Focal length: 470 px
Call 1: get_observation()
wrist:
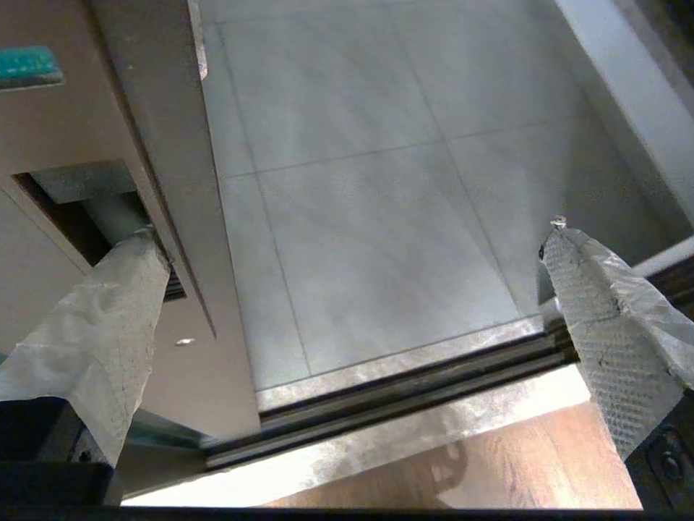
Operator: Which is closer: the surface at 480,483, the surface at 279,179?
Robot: surface at 480,483
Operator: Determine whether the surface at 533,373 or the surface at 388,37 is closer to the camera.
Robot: surface at 533,373
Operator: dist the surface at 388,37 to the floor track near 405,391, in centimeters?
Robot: 116.0
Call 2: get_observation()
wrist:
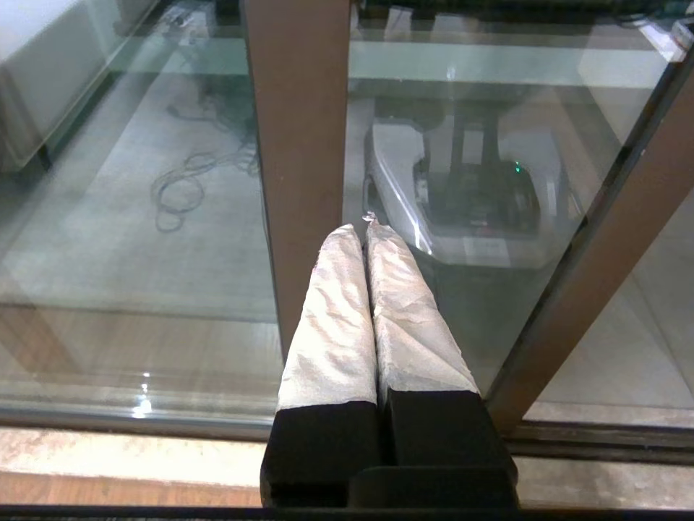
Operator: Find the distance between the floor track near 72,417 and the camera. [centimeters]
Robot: 110.0
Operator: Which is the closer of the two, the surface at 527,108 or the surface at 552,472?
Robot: surface at 527,108
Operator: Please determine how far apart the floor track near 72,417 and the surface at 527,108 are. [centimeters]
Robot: 118.3
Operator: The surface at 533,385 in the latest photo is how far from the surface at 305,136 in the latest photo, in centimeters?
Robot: 68.5
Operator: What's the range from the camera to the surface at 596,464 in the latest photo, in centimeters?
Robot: 103.5
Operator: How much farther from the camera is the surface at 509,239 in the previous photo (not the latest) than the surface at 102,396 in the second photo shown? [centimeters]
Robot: 30.0
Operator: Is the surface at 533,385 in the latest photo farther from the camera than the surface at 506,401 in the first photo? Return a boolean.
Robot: False
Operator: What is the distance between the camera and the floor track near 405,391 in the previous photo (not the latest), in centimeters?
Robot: 111.7
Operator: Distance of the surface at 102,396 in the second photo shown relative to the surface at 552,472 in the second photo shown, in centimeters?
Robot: 103.3
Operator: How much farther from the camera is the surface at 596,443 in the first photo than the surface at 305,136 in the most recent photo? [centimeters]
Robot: 76.2
